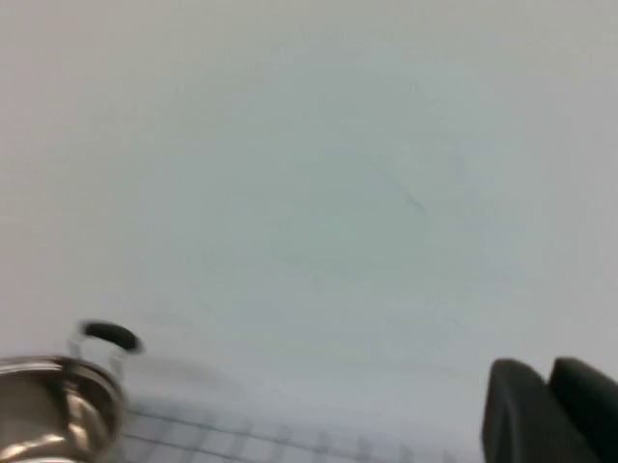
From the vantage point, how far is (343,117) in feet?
1.876

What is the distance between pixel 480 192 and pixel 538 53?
133 mm

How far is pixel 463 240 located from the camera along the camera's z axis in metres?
0.590

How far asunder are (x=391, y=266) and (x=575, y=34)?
0.272 m

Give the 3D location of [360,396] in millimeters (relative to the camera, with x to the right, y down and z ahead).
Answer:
(63, 182, 696)

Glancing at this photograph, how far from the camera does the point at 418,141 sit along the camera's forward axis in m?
0.564

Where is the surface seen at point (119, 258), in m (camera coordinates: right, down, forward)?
(-0.224, 0.018, 0.703)

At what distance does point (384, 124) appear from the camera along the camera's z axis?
22.26 inches

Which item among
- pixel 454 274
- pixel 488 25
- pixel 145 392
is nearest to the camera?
pixel 488 25

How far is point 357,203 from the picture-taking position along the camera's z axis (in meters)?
0.601

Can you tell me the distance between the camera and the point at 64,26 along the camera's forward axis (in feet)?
1.980

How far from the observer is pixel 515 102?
529mm

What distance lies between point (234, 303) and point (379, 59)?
32.0cm

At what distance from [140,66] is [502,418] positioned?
578 millimetres

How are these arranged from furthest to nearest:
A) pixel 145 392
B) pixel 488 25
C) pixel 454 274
pixel 145 392 > pixel 454 274 > pixel 488 25

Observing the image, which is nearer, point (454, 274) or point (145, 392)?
point (454, 274)

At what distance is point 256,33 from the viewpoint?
558 mm

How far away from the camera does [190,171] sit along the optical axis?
63.2 centimetres

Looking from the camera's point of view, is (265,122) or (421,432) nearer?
(265,122)

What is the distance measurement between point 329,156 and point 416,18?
151 mm

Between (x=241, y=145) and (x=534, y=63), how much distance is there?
11.29 inches

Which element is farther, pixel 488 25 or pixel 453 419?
pixel 453 419

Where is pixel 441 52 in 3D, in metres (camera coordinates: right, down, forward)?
(0.120, -0.171, 0.526)
